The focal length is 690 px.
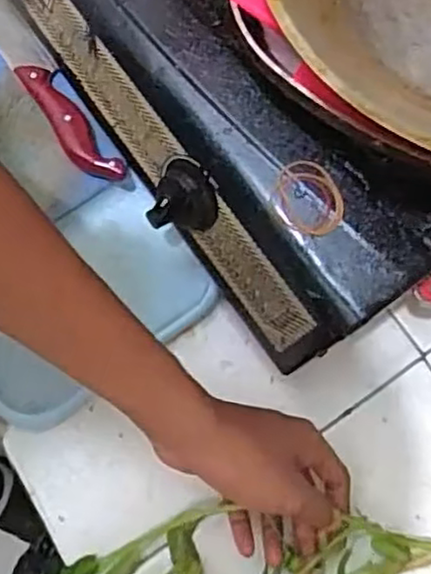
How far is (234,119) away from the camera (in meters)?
0.46

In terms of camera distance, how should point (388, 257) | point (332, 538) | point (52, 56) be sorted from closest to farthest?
1. point (388, 257)
2. point (332, 538)
3. point (52, 56)

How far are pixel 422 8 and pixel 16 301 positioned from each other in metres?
0.31

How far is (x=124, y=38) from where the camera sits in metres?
0.48

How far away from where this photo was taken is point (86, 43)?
0.50 m

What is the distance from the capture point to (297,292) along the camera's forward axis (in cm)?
46.3

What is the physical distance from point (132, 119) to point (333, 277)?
188 millimetres

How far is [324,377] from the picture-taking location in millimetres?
554

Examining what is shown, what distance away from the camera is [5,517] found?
47.36 inches

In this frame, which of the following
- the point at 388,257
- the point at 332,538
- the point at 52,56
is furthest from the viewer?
the point at 52,56

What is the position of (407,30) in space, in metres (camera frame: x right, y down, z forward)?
(0.122, -0.164, 0.425)

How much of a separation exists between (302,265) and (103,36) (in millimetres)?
221

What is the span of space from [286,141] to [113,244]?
0.18 m

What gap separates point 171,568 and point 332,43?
1.235 ft

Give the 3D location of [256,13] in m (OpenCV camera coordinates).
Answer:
(0.025, -0.164, 0.393)

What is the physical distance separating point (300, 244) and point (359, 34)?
0.14 metres

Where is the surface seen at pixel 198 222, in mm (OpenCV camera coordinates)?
(-13, -48, 491)

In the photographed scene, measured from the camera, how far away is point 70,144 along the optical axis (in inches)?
20.98

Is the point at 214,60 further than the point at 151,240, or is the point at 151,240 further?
the point at 151,240

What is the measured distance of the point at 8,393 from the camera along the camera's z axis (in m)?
0.53

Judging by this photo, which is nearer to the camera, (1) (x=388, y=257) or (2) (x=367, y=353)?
(1) (x=388, y=257)

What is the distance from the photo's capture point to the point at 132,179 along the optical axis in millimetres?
560

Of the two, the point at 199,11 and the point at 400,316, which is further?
the point at 400,316
